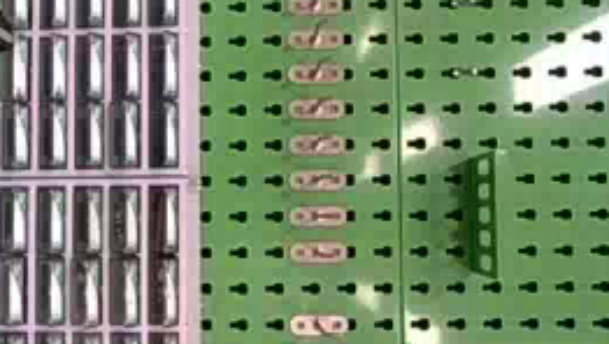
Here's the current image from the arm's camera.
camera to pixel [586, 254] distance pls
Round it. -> approx. 73cm
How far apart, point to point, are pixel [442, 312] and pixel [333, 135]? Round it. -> approx. 29cm
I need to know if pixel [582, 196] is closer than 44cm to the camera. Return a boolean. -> false
